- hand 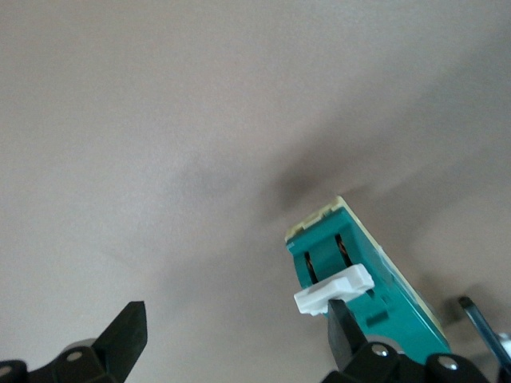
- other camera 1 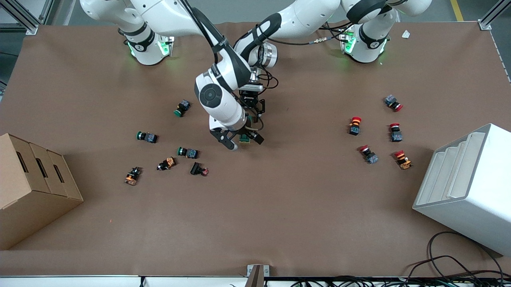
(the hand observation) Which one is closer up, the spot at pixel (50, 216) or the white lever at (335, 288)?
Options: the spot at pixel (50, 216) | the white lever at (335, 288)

the white lever at (335, 288)

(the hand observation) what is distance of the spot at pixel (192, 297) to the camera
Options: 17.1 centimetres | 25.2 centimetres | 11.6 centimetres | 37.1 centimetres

25.2 centimetres

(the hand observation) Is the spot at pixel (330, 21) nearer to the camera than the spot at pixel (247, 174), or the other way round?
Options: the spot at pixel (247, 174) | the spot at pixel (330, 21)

the spot at pixel (330, 21)

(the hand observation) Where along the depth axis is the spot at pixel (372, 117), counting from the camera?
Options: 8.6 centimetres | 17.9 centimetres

17.9 centimetres

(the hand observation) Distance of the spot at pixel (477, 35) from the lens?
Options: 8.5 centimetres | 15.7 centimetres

15.7 centimetres

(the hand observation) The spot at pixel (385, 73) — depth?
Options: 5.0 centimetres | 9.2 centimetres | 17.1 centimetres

17.1 centimetres

